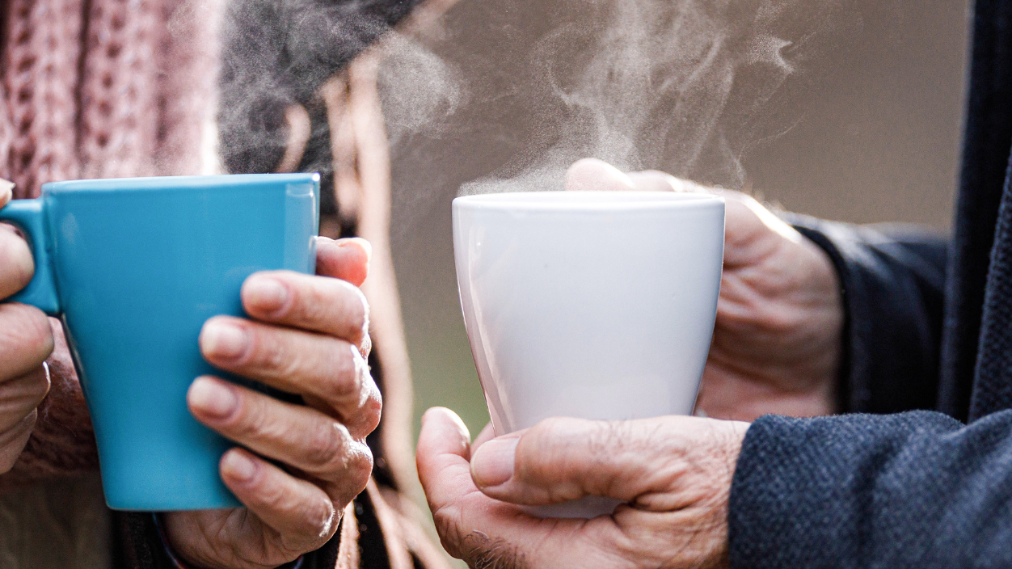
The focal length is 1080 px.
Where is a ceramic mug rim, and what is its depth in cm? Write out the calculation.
Position in the image: (588, 200)
Endpoints: (452, 200), (722, 200)
Size in pixels = 722 - 452 = 270 px
Real size ~ 9.2 cm
Depth = focal length * real size / size in pixels = 1080 * 9.2 / 270 = 36.8 cm
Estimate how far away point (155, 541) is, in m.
0.437
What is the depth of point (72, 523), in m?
0.507
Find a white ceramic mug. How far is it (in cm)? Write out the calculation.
Position in the image: (588, 304)
Endpoints: (474, 351), (719, 251)
Size in pixels = sqrt((719 - 474)**2 + (351 - 251)**2) = 265 px
Real size ~ 9.0 cm
Depth = focal length * real size / size in pixels = 1080 * 9.0 / 265 = 36.7 cm
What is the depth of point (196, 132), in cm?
53.5
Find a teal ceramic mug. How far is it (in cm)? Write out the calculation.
Position in the image: (157, 307)
Endpoints: (129, 508), (173, 177)
Size in pixels = sqrt((173 - 129)**2 + (508 - 177)**2) = 334 px
Real size ~ 10.2 cm
Depth = focal length * real size / size in pixels = 1080 * 10.2 / 334 = 33.0 cm
